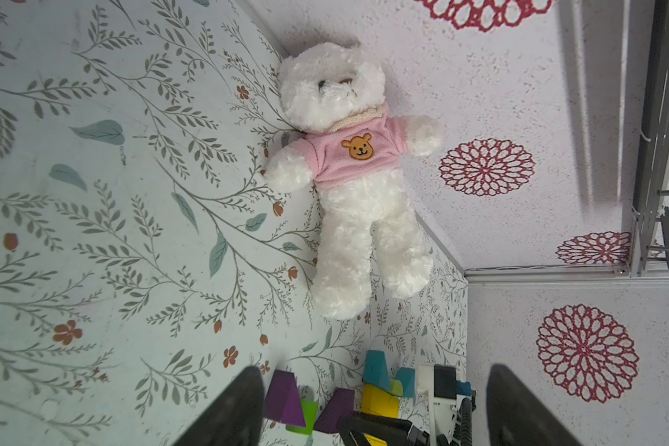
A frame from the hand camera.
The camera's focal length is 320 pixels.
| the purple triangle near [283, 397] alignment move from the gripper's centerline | left 9.6 cm / down 21.9 cm |
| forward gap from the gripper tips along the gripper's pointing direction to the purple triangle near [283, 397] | 13.8 cm |
